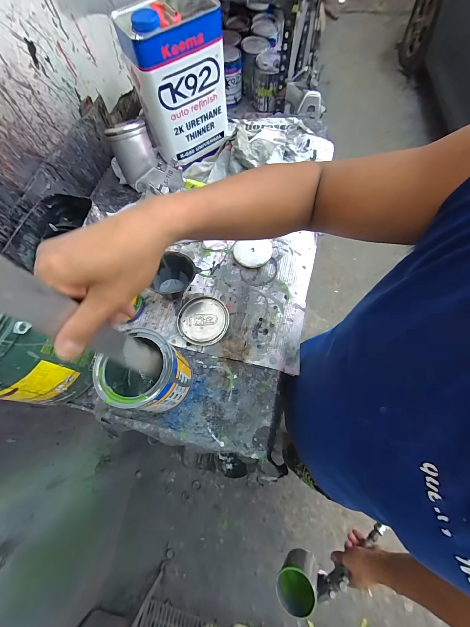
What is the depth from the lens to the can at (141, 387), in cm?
39.6
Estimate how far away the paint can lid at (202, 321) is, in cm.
48.5
